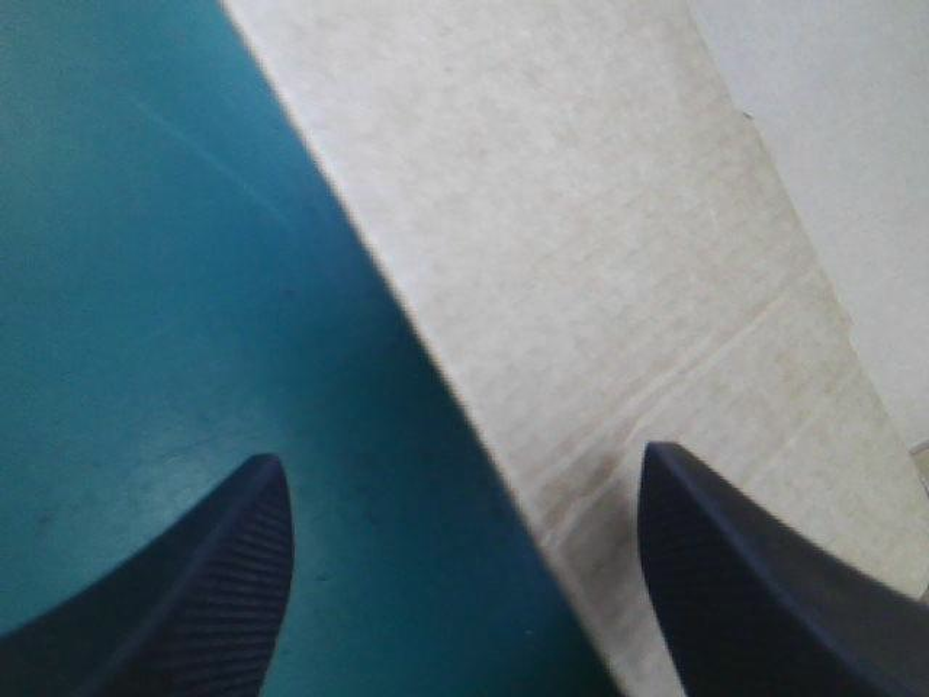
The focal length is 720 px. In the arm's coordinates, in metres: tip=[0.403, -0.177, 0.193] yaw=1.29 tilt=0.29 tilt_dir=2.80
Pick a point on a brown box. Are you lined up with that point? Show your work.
Brown box: at (610, 291)
Where the gripper would land: (457, 392)
Offset right in the picture ≈ 0.030 m
Offset up in the picture ≈ 0.034 m
Picture right, in the arm's axes = (cos(yaw), sin(yaw)) = (cos(1.29), sin(1.29)) = (0.277, 0.961)
Picture up, in the arm's axes = (-sin(yaw), cos(yaw)) = (-0.961, 0.277)
Move = offset right · picture right + offset up · picture up = 0.030 · (0.277, 0.961) + 0.034 · (-0.961, 0.277) = (-0.024, 0.038) m
Target = tip + move = (0.403, -0.177) + (-0.024, 0.038) = (0.379, -0.139) m
Length of the move = √((-0.024)² + 0.038²) = 0.045 m
Lined up (within 0.02 m)? 0.045 ≥ 0.02, so no
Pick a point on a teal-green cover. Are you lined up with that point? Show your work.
Teal-green cover: at (147, 262)
Where the gripper would land: (457, 392)
Offset right in the picture ≈ -0.089 m
Offset up in the picture ≈ 0.043 m
Picture right, in the arm's axes = (cos(yaw), sin(yaw)) = (cos(1.29), sin(1.29)) = (0.277, 0.961)
Picture up, in the arm's axes = (-sin(yaw), cos(yaw)) = (-0.961, 0.277)
Move = offset right · picture right + offset up · picture up = -0.089 · (0.277, 0.961) + 0.043 · (-0.961, 0.277) = (-0.066, -0.074) m
Target = tip + move = (0.403, -0.177) + (-0.066, -0.074) = (0.337, -0.251) m
Length of the move = √((-0.066)² + (-0.074)²) = 0.099 m
Lined up (within 0.02 m)? 0.099 ≥ 0.02, so no
